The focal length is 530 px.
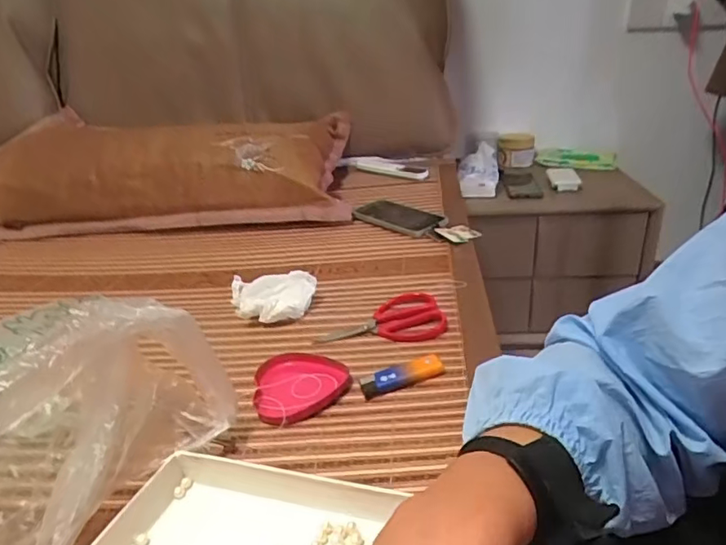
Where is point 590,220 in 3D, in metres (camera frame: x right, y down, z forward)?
(0.497, -0.113, 1.166)

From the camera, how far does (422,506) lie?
0.779ft

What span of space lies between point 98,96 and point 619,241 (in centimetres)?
145.5

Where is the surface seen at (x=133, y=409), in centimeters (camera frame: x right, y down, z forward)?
(-18.9, 11.3, 44.0)

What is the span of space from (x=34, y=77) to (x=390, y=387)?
52.37 inches

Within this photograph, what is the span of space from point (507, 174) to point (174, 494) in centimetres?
116.7

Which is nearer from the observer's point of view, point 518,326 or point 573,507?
point 573,507

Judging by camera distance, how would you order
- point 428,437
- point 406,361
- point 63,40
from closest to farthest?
point 428,437
point 406,361
point 63,40

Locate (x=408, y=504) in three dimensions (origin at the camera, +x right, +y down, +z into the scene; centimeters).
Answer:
(2.1, 10.6, 24.4)

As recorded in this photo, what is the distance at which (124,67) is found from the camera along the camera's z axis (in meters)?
1.465

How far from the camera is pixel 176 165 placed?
0.964 meters

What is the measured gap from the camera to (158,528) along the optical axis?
15.58 inches

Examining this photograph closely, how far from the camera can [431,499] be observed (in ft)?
0.784

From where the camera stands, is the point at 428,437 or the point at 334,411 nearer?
the point at 428,437

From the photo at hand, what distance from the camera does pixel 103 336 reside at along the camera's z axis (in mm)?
371

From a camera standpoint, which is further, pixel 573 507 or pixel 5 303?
pixel 5 303

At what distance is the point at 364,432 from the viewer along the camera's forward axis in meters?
0.445

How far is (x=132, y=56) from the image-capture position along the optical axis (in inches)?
56.32

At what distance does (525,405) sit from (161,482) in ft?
0.927

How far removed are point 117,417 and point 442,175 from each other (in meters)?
0.883

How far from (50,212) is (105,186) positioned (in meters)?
0.120

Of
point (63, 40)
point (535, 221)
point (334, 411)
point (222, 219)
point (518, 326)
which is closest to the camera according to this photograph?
point (334, 411)

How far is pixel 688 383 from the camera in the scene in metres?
0.280
